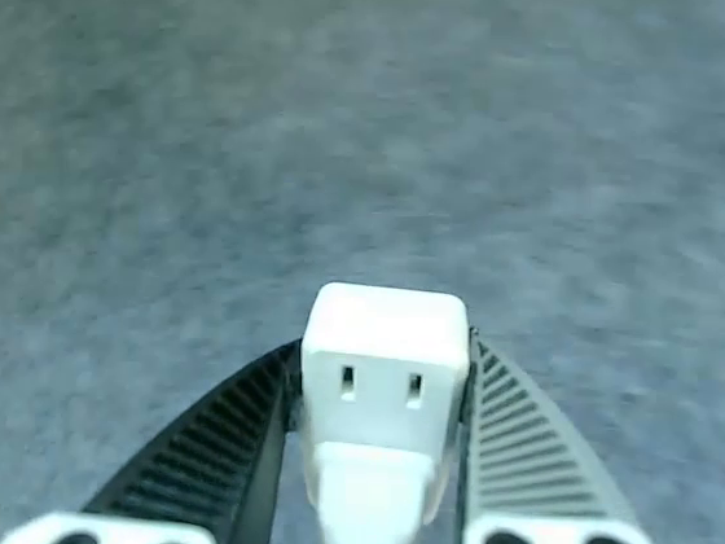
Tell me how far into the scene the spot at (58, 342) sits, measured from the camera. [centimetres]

roughly 27.8 cm

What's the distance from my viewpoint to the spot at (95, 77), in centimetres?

roughly 24.9 cm

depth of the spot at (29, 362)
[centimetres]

roughly 28.7 cm

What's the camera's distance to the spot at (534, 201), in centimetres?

roughly 19.4 cm

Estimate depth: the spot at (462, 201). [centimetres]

roughly 20.2 cm

